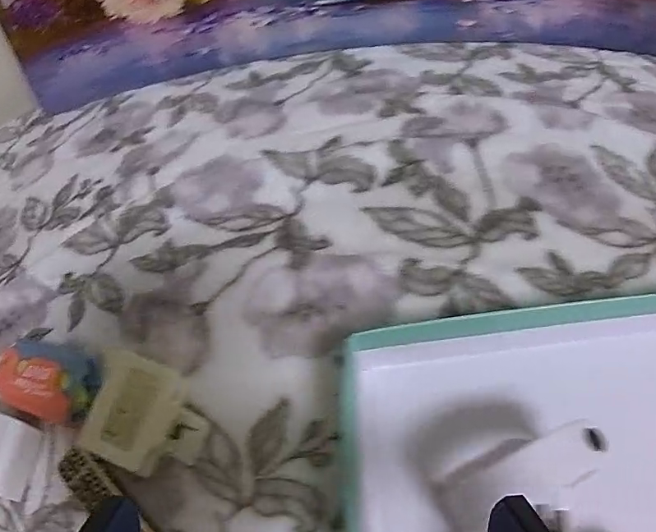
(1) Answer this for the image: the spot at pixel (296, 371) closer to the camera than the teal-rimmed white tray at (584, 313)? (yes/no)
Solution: no
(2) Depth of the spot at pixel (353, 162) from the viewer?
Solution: 30.5 cm
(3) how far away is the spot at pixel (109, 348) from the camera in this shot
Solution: 26.0 cm
